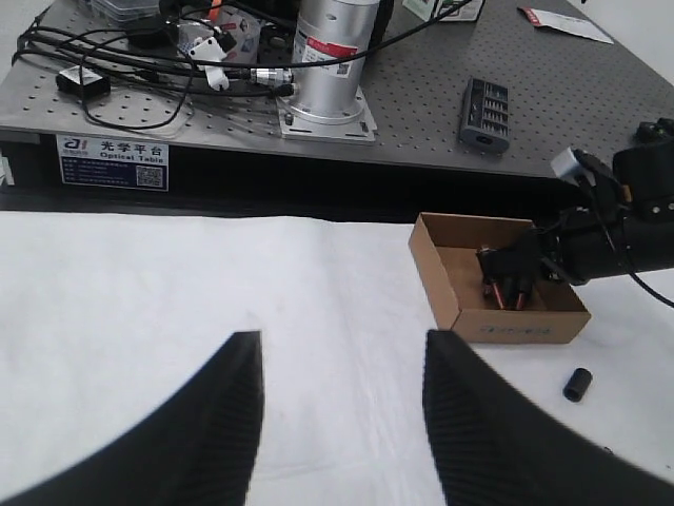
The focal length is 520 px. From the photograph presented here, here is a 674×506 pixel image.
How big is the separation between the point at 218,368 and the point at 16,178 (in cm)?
61.7

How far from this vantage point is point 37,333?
0.454 m

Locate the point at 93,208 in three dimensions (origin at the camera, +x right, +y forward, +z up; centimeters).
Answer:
(-28.2, 60.4, 2.6)

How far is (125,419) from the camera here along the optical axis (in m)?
0.416

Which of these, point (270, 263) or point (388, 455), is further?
point (270, 263)

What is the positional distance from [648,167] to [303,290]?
1.097ft

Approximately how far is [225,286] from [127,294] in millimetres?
92

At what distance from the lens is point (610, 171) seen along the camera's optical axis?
0.473 metres

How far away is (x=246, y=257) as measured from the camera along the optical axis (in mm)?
569

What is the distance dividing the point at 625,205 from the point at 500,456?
44.1cm

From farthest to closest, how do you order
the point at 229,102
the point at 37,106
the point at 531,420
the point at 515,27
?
the point at 515,27 > the point at 229,102 > the point at 37,106 > the point at 531,420

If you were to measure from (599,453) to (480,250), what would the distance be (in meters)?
0.586

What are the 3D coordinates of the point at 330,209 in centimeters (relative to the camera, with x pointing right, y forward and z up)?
(-1.0, 68.8, 2.8)

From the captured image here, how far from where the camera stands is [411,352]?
519mm

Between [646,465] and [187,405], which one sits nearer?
[187,405]

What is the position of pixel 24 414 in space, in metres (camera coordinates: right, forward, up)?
(-0.240, 0.402, -0.141)

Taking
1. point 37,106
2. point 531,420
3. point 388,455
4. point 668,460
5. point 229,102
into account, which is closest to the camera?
point 531,420

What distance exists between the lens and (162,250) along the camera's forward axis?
21.76 inches

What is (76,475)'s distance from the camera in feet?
0.214

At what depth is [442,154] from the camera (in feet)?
2.311

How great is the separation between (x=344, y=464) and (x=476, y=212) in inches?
16.83

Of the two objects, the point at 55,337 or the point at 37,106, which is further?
the point at 37,106

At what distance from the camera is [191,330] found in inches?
19.17
